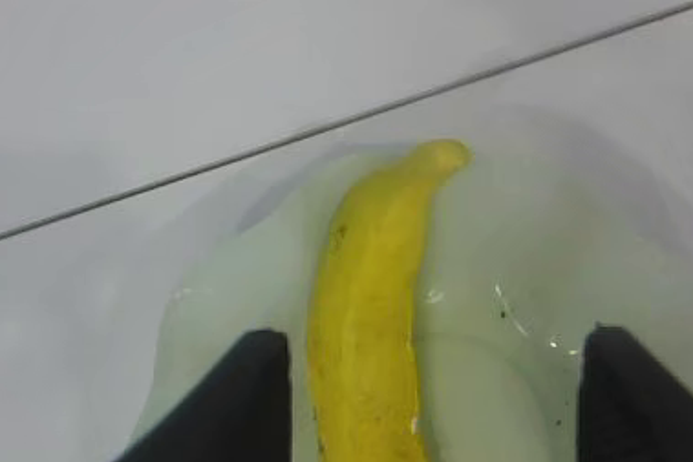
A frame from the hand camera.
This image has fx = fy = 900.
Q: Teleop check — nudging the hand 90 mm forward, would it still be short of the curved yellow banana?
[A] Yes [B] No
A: A
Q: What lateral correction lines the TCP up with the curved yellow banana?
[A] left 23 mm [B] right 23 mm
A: A
